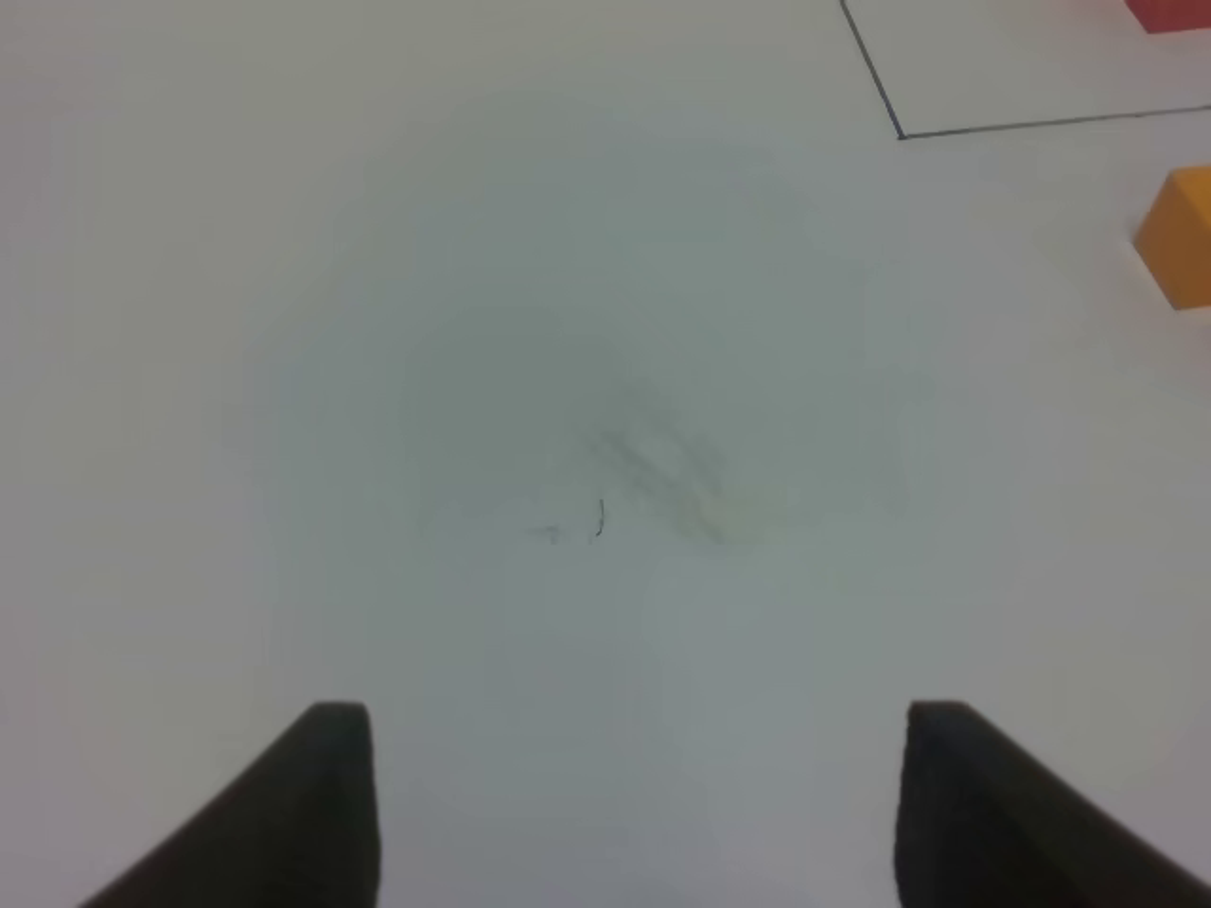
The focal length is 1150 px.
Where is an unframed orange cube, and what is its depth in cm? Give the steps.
Position in the image: (1183, 231)
Edges: (1172, 171), (1172, 305)
Size in pixels = 305 - 171 = 134 px
Real size: about 4.8 cm
Depth = focal length * real size / size in pixels = 1150 * 4.8 / 134 = 41.2 cm
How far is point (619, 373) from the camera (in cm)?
41.8
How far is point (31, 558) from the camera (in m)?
0.38
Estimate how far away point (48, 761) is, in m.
0.34
